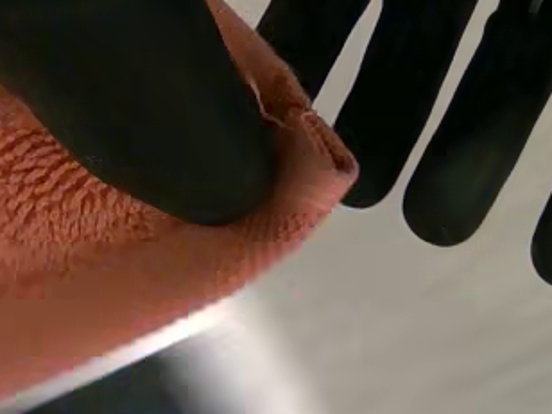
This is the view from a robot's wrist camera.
**Could you work out the distance between the point at (483,300) and the point at (312,258) in cm? Number only.**
14.3

**Has the point at (534,156) got more than 100 cm of space between it and the camera? Write 1 for yes and 0 for no.**
0

**From where this photo was taken, how far away is the point at (452,339) in cm? Number only.**
55.6

**Let me know the depth of the point at (483,300). Report lengths in cm. Number only.**
54.4

**For this image, determine the depth of the point at (298,301). Report lengths in cm. Number only.**
59.6

**Give me the depth of the point at (312,258). Report lengths in cm. Number only.**
58.6

**Give me the depth of the point at (468,327). Report lengths in cm. Number only.**
55.0

